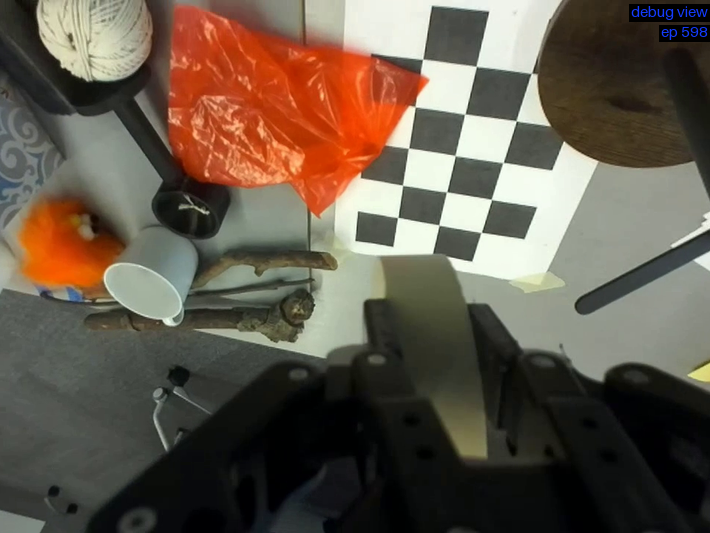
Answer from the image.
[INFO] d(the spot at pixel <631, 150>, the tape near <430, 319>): 33.0 centimetres
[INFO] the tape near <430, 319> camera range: 16.3 centimetres
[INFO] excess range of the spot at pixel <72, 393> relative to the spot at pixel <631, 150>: 234.7 centimetres
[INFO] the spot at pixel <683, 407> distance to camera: 11.2 centimetres
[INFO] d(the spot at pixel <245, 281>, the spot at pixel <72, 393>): 261.0 centimetres
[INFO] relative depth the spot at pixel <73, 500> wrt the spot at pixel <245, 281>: 346.3 centimetres
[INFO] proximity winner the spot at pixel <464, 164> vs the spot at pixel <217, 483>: the spot at pixel <217, 483>
